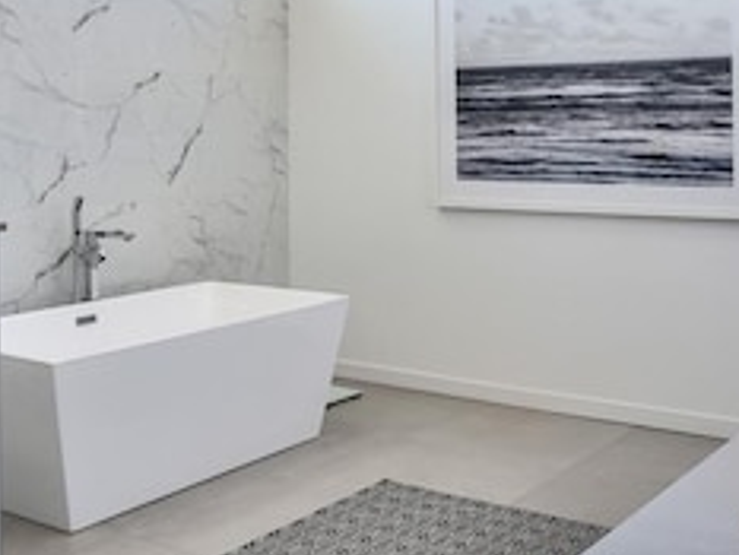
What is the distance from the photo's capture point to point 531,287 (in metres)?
5.67

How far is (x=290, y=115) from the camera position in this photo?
629 centimetres

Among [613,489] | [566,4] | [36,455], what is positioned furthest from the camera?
[566,4]

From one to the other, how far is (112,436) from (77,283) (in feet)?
4.10

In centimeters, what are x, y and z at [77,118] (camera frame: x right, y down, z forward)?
(-131, -71, 492)

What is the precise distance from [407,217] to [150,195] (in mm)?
1387

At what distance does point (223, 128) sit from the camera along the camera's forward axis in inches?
229

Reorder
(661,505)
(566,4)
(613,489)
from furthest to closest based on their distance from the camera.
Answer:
(566,4)
(613,489)
(661,505)

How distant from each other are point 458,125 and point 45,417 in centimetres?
281

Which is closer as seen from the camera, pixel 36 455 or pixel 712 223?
pixel 36 455

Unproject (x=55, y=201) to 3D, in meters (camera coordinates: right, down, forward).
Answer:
(-1.39, -0.33, 4.86)

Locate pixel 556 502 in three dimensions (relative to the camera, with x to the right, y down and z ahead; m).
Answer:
(0.66, 0.80, 4.40)

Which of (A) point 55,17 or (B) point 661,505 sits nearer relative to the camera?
(B) point 661,505

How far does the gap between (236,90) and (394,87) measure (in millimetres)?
833

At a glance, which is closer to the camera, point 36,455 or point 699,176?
point 36,455

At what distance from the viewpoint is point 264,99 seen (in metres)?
6.10

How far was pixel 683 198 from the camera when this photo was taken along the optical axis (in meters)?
5.21

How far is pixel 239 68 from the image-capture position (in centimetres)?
588

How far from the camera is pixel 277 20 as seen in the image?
6.14 m

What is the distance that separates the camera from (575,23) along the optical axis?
5370 mm

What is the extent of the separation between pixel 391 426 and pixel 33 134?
2093 millimetres

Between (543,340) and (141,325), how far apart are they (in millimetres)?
1947

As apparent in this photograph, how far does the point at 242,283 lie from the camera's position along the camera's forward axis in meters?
5.94
